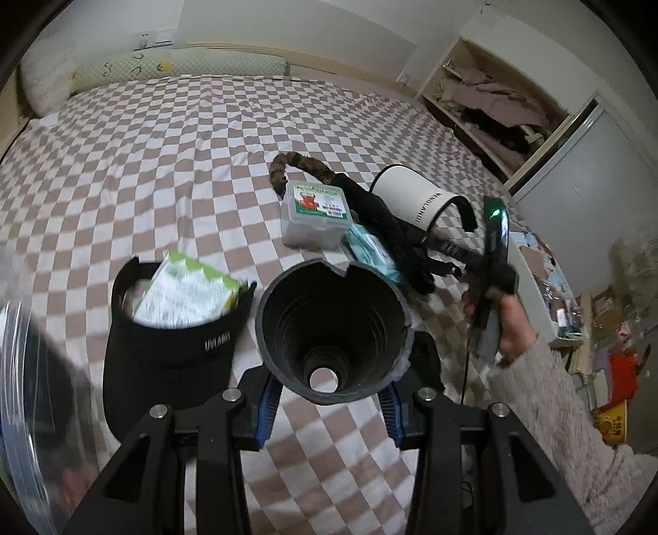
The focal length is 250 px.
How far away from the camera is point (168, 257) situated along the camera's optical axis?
10.15 inches

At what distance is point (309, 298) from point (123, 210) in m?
0.409

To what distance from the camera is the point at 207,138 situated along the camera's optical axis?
0.446m

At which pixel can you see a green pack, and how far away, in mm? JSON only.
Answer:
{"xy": [184, 288], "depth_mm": 246}

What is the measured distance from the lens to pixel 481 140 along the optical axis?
105.5 cm

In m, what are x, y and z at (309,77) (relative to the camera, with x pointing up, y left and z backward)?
(0.869, 0.076, -0.816)

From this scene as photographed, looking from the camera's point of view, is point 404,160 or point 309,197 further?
point 404,160

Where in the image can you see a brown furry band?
[295,164]

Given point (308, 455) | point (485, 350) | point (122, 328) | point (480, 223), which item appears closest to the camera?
point (122, 328)

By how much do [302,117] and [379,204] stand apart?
0.444 meters

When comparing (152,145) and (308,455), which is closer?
(308,455)

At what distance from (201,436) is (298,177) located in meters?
0.504

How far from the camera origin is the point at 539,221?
0.893 meters

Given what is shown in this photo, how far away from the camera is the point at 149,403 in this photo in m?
0.179

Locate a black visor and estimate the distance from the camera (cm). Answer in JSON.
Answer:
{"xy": [164, 353], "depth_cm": 18.7}

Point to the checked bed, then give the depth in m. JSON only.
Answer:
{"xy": [164, 143], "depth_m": 0.398}

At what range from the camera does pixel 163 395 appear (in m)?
0.187

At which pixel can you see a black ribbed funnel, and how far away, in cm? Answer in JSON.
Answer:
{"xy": [333, 329], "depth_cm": 12.8}

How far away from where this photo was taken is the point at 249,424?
6.7 cm

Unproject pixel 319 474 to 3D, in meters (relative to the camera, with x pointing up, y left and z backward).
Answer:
(-0.231, 0.009, -0.239)

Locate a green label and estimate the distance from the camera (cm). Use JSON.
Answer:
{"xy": [316, 210], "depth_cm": 36.8}

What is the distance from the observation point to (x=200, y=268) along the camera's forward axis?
0.266 metres

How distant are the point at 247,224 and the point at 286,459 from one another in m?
0.345
